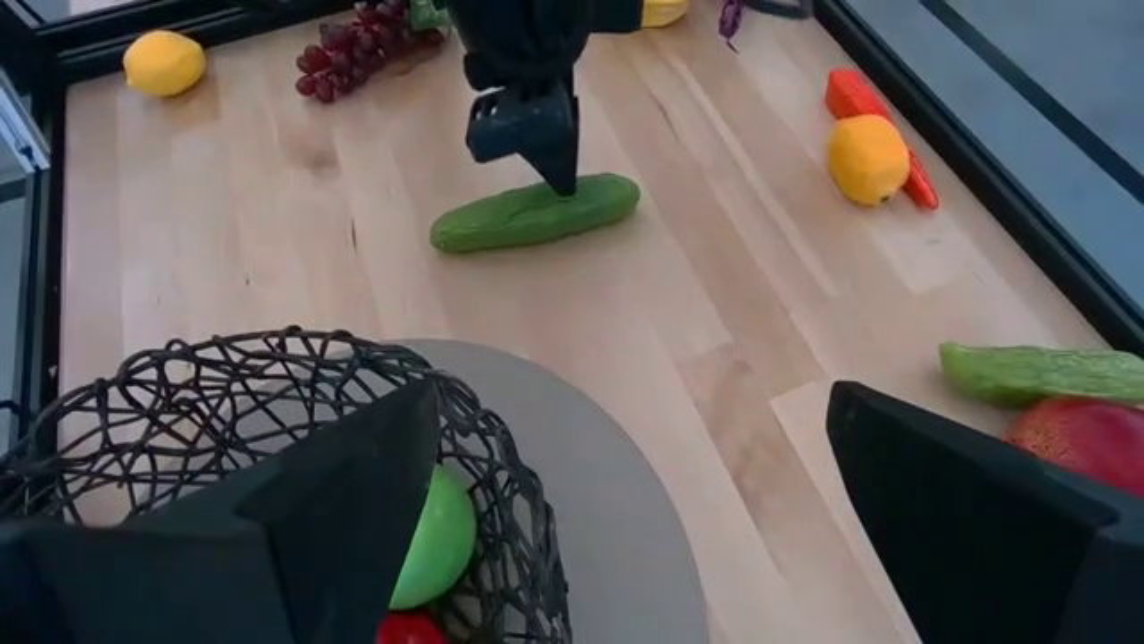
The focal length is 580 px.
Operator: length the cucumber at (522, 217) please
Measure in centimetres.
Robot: 16.3 centimetres.
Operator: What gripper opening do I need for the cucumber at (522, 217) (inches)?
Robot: 1.7 inches.
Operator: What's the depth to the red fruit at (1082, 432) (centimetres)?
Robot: 31.3 centimetres.
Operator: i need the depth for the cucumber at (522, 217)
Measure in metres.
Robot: 0.436 metres.
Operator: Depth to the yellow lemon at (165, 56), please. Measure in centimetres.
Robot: 51.9 centimetres.
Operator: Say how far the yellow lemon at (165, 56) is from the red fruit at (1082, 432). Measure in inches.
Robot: 29.3 inches.
